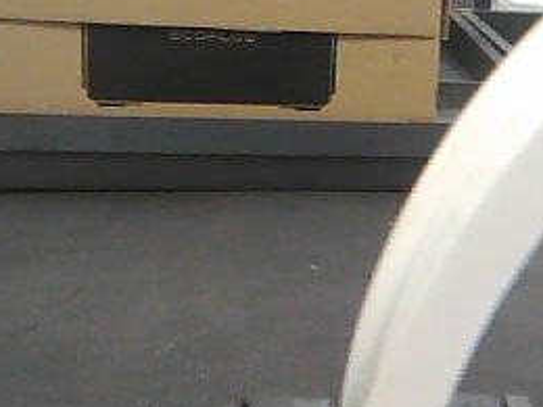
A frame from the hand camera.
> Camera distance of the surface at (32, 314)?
approximately 79.1 centimetres
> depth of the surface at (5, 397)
approximately 69.3 centimetres
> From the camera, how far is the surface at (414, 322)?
approximately 8.4 centimetres
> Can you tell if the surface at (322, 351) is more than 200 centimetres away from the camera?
no
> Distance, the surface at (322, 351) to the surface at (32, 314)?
approximately 22.0 centimetres
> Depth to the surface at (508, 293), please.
approximately 84.5 centimetres
